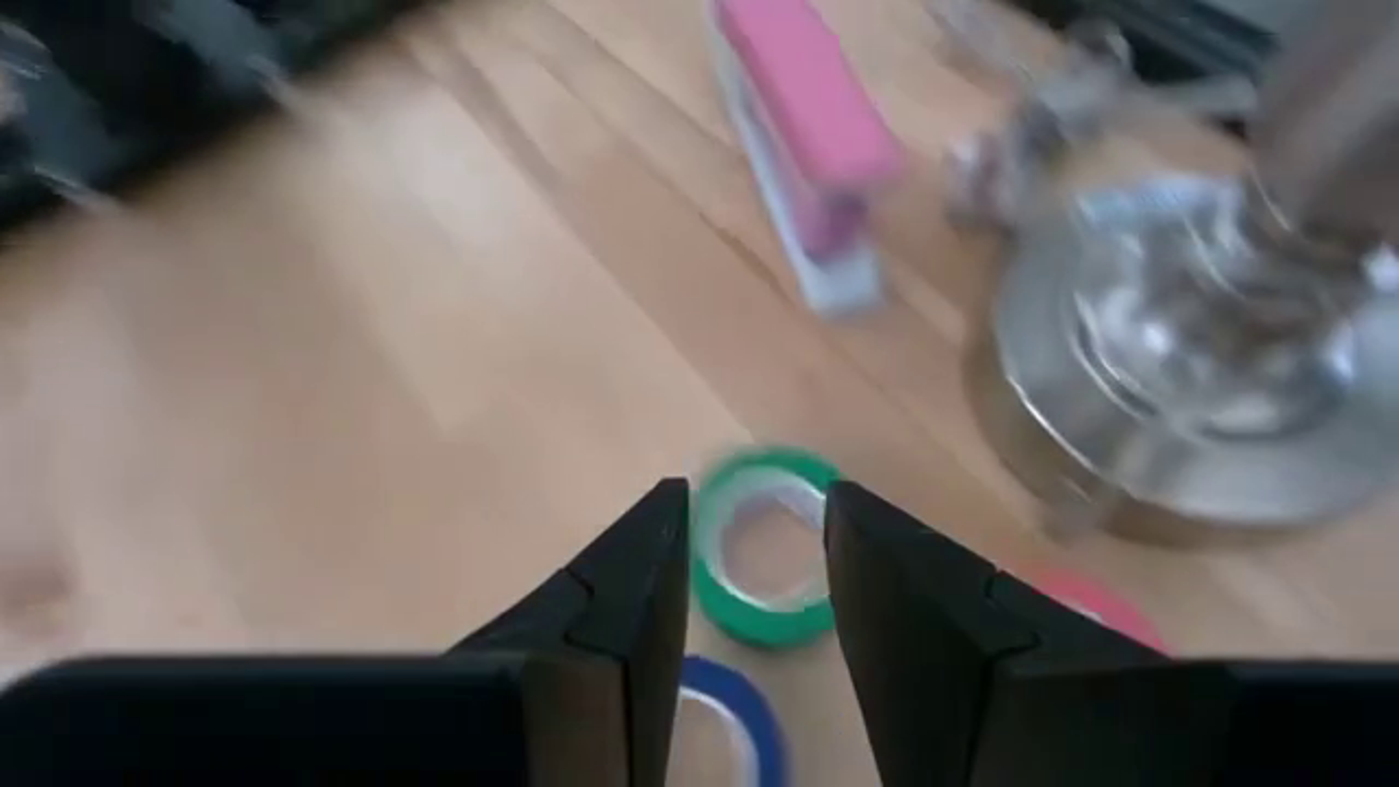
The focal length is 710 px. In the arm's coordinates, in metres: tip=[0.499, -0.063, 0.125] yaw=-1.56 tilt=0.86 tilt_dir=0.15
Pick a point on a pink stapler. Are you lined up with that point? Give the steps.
Pink stapler: at (823, 149)
Where the gripper would land, going straight down: (792, 639)
Gap right in the image ≈ 0.019 m
Gap up in the image ≈ 0.138 m
Image right, in the arm's axes = (cos(yaw), sin(yaw)) = (cos(-1.56), sin(-1.56)) = (0.011, -1.000)
Image up, in the arm's axes = (-sin(yaw), cos(yaw)) = (1.000, 0.011)
Move = gap right × image right + gap up × image up = 0.019 × (0.011, -1.000) + 0.138 × (1.000, 0.011) = (0.138, -0.017) m
Target = tip + move = (0.499, -0.063) + (0.138, -0.017) = (0.637, -0.080) m
Distance to move = √(0.138² + (-0.017)²) = 0.139 m
Lined up (within 0.02 m)? 0.139 ≥ 0.02, so no
